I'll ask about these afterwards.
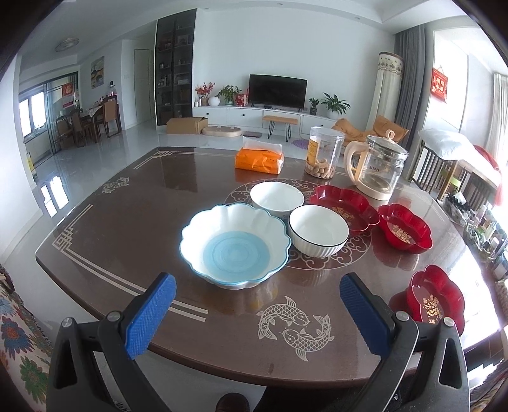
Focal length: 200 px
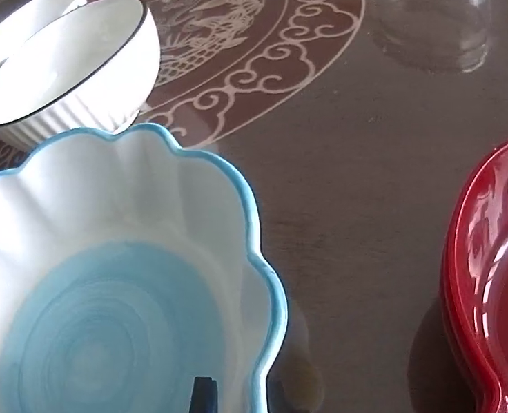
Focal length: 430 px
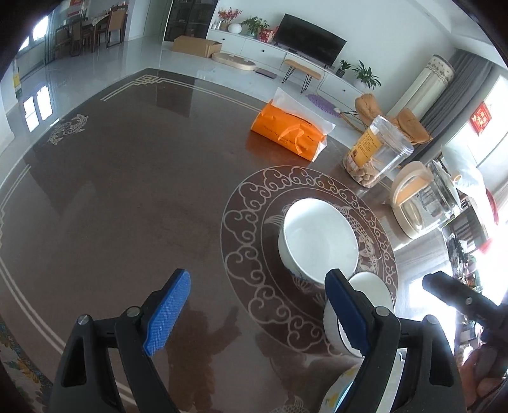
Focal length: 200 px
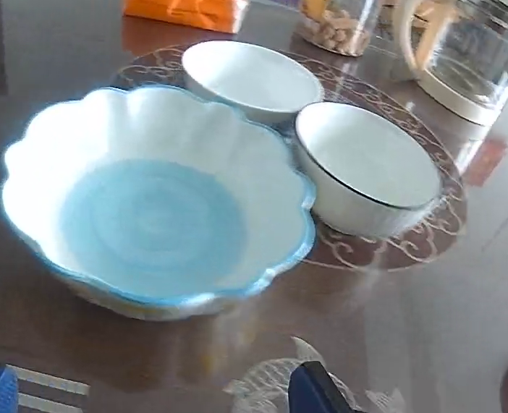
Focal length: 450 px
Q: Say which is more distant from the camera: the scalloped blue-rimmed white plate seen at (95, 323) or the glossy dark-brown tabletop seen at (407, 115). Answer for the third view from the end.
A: the glossy dark-brown tabletop
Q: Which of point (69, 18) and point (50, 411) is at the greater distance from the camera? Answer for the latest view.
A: point (69, 18)
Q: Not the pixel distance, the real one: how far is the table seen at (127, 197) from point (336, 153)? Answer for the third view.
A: 46.6 centimetres
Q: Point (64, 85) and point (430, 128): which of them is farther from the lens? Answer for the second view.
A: point (64, 85)
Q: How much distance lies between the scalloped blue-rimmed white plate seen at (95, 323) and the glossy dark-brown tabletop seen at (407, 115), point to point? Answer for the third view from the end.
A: 17.4 centimetres
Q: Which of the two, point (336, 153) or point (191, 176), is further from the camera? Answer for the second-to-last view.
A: point (336, 153)
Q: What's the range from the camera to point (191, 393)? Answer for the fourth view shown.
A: 21.1 centimetres
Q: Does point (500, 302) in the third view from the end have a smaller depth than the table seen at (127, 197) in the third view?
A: yes
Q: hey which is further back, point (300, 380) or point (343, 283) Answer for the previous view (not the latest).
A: point (300, 380)
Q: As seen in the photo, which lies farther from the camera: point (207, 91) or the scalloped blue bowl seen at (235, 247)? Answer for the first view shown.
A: point (207, 91)
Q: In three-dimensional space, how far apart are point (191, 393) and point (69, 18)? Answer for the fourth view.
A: 47.3 centimetres
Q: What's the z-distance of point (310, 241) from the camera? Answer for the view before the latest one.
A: 25.3 centimetres
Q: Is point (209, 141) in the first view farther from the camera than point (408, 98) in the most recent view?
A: yes
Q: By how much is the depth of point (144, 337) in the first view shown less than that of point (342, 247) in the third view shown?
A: 18.0 centimetres
